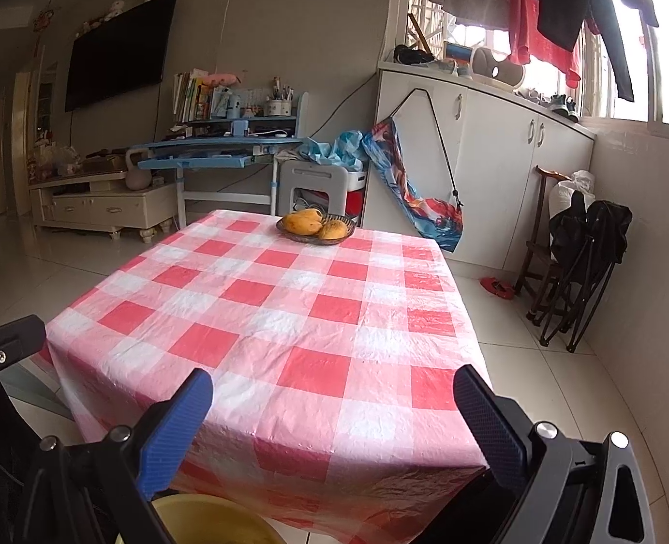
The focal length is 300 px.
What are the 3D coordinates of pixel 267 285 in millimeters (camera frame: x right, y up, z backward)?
(-87, -17, -381)

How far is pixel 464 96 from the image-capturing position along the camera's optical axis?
1.092m

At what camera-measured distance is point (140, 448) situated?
0.056 metres

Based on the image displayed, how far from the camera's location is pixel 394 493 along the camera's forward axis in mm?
191

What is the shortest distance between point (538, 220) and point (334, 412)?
4.917ft

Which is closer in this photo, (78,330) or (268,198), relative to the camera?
(78,330)

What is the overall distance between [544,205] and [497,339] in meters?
0.748

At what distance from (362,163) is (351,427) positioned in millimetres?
1251

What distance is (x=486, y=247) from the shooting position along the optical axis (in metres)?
1.384

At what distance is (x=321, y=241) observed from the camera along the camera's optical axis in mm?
507

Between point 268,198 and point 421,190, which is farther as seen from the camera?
point 268,198

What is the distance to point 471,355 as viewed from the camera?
0.282 metres

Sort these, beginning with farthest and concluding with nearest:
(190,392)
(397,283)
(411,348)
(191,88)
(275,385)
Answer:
(191,88) → (397,283) → (411,348) → (275,385) → (190,392)

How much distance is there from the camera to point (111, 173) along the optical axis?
1328 mm

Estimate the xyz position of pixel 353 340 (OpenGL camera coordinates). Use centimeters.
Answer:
(2.0, -6.9, -29.6)

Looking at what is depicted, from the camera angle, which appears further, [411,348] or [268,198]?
[268,198]

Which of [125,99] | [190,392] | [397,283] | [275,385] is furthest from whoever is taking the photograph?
[125,99]

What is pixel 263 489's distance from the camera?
23.0cm

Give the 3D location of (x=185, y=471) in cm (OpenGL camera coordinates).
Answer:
(-17.8, -23.3, -26.1)

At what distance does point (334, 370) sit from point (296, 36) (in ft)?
5.613

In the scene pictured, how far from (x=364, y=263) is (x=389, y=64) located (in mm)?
1131

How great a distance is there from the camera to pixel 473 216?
1.328 metres

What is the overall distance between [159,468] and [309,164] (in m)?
1.347
